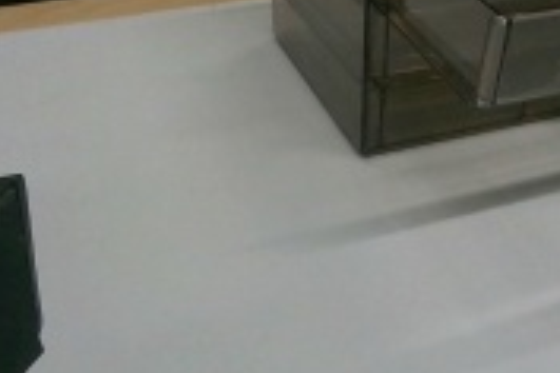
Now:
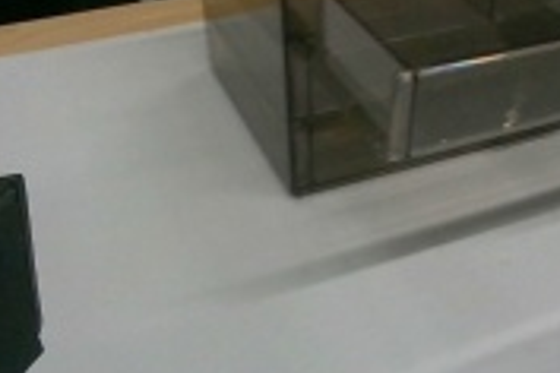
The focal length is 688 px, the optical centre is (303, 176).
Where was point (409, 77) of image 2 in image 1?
[505, 21]
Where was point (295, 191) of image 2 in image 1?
[363, 151]
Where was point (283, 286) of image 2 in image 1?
[355, 236]
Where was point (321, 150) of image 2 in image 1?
[391, 112]
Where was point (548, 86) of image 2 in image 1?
out of view
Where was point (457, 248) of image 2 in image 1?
[522, 208]
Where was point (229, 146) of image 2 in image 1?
[296, 110]
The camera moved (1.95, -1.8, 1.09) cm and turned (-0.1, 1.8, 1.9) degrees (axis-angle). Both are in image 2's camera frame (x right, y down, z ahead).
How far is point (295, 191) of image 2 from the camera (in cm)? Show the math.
Same point in image 1: (363, 151)
Lens distortion: small
Corrected for the turn = (363, 151) rotated by (0.1, -1.8, -1.9) degrees = (340, 148)
Shift in x = 340 − 295 = 45 px
Pixels from centre = 340 − 303 = 37 px
Depth = (focal length × move right − pixels from centre × move ahead) / shift = (688 × 1.95 − 37 × 1.09) / 45 = (1341.6 − 40.33) / 45 = 1301.27 / 45 = 28.9 cm
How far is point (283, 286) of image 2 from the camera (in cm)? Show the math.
Same point in image 1: (355, 236)
Lens distortion: small
Corrected for the turn = (355, 236) rotated by (0.1, -1.8, -1.9) degrees = (335, 233)
Shift in y = 233 − 286 = -53 px
Pixels from centre = 233 − 176 = 57 px
Depth = (focal length × move down − pixels from centre × move ahead) / shift = (688 × (-1.8) − 57 × 1.09) / (-53) = (-1238.4 − 62.13) / (-53) = -1300.53 / (-53) = 24.5 cm
